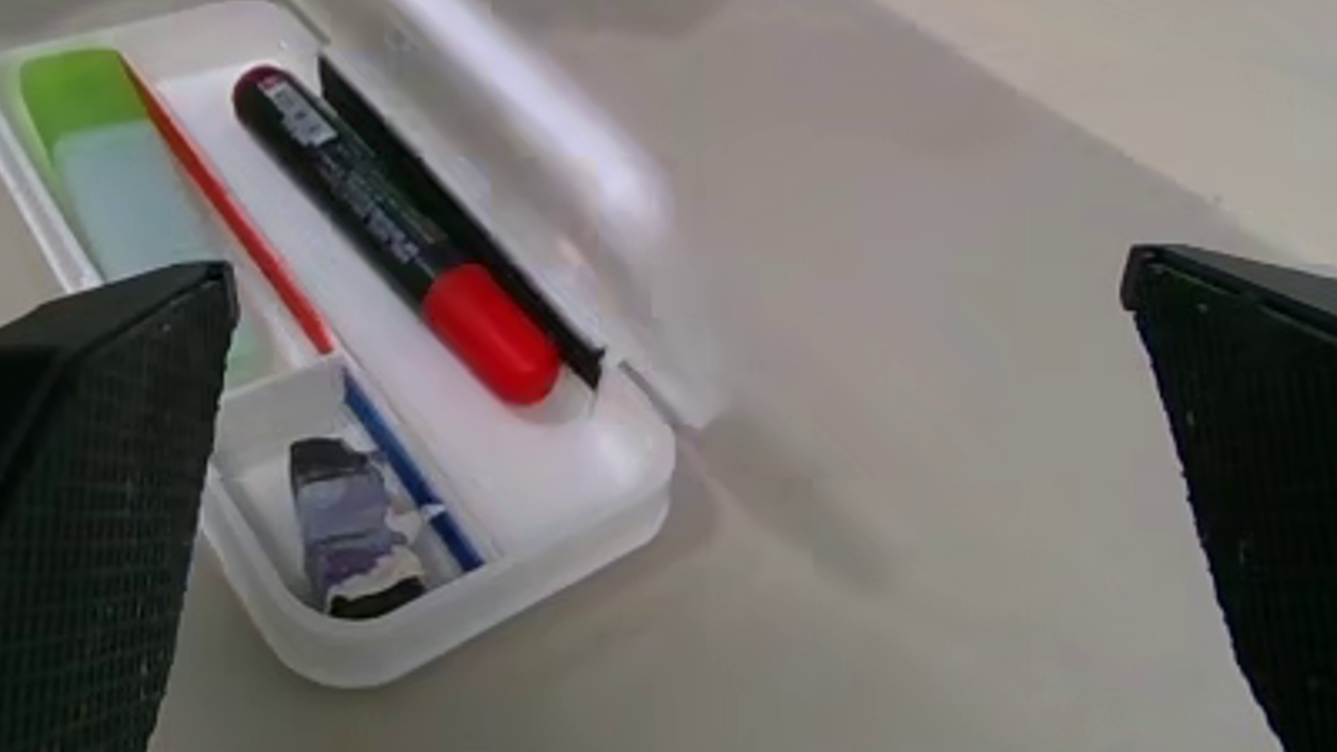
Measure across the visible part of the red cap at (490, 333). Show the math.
Real span ≈ 3.4 cm
Edges: (439, 278), (546, 393)
Span in the image = √((546 − 439)² + (393 − 278)²) = 157 px
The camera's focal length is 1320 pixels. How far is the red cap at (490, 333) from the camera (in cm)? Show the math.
Depth = focal length × real span ÷ span in the image = 1320 × 3.4 ÷ 157 = 28.6 cm
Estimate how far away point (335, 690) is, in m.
0.227
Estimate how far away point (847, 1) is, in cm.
43.5
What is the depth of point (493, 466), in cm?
26.6
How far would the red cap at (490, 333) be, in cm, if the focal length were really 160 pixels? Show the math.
Depth = focal length × real span ÷ span in the image = 160 × 3.4 ÷ 157 = 3.5 cm
